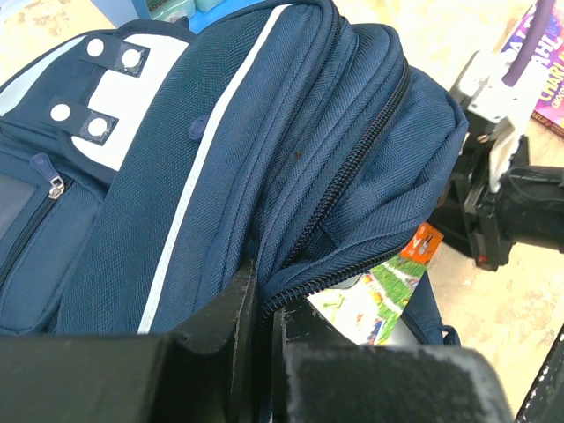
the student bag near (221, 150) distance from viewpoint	14.6 cm.
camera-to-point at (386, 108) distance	13.4 cm.
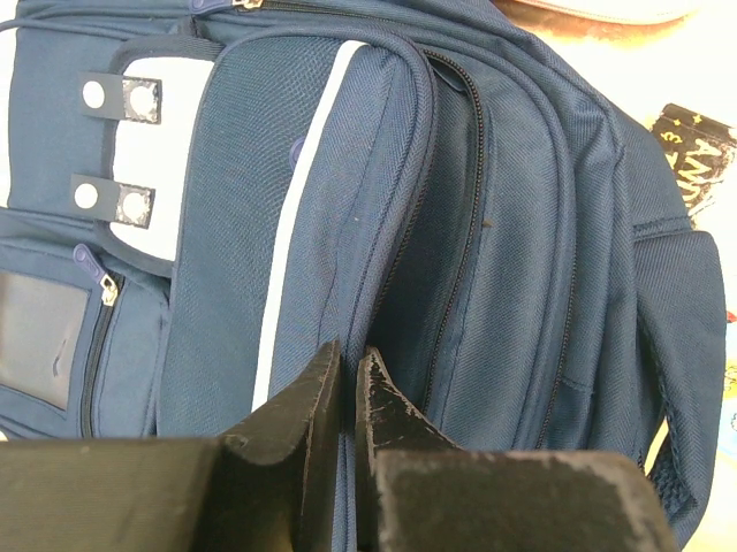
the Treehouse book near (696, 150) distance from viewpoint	20.5 cm.
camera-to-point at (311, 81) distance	17.5 cm.
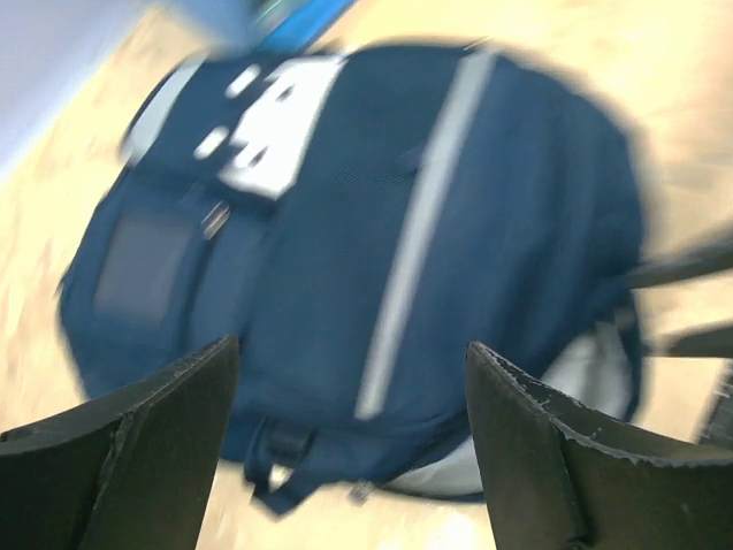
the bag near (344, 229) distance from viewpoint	29.1 cm.
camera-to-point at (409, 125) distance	28.7 cm.
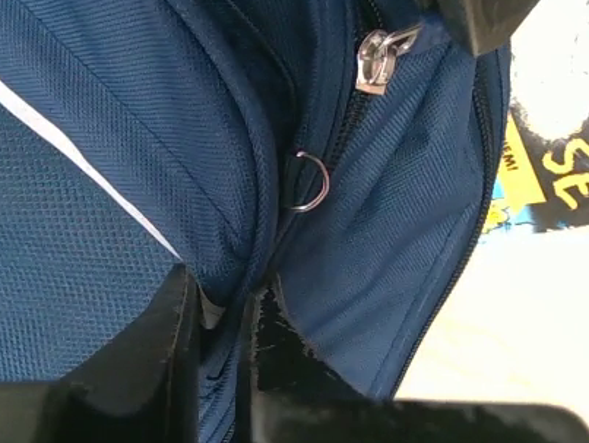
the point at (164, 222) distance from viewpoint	13.4 cm.
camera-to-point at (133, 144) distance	13.2 cm.
